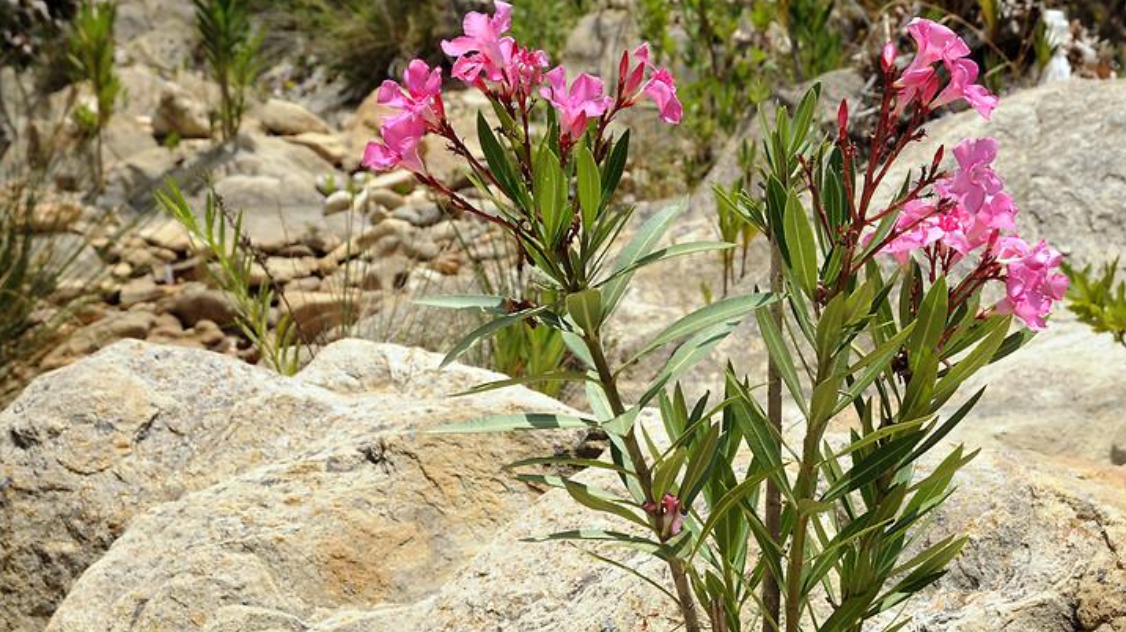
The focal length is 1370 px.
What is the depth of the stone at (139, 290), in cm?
663.7
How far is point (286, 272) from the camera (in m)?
6.578
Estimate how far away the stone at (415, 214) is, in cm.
736.7
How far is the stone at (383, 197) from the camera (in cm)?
758.2
